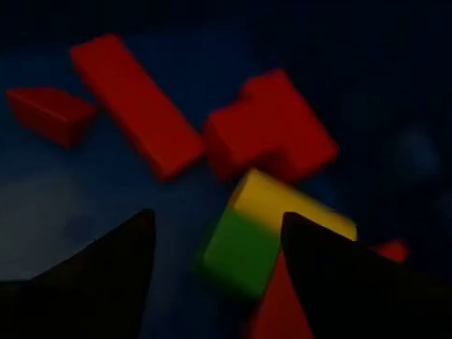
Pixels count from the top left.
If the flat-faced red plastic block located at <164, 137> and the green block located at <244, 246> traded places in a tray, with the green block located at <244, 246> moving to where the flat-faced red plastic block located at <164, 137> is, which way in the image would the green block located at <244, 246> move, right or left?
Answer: left
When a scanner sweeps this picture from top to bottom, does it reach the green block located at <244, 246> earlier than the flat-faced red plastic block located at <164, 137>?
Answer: no
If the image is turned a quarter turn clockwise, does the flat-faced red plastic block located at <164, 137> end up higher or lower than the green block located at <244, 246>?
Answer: higher
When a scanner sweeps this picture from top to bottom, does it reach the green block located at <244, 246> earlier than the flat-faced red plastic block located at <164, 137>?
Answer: no
